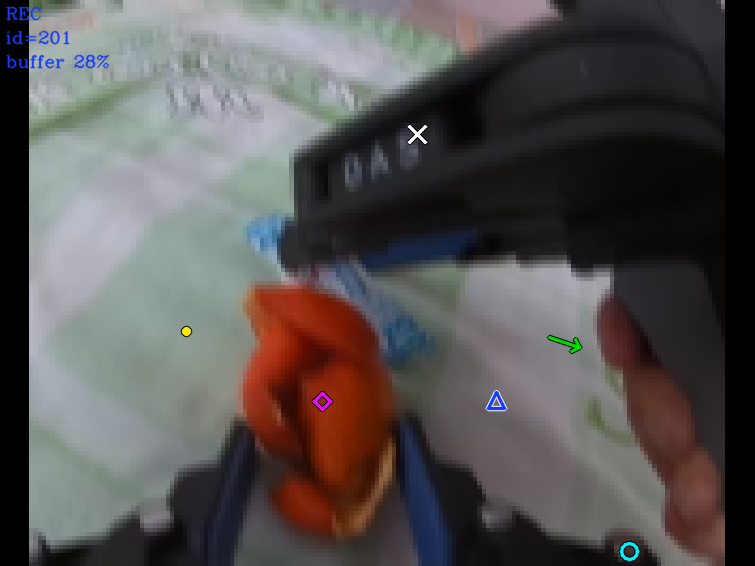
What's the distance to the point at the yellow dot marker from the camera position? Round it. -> 5 inches
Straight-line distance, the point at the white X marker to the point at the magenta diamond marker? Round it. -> 3 inches
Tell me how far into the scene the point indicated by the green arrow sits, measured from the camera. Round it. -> 8 inches
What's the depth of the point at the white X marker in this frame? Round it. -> 3 inches
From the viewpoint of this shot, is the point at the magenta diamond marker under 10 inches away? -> yes
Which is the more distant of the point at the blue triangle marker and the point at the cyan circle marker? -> the point at the blue triangle marker
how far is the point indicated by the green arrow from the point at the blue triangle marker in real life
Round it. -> 3 inches
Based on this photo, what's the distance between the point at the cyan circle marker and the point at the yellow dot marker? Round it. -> 5 inches
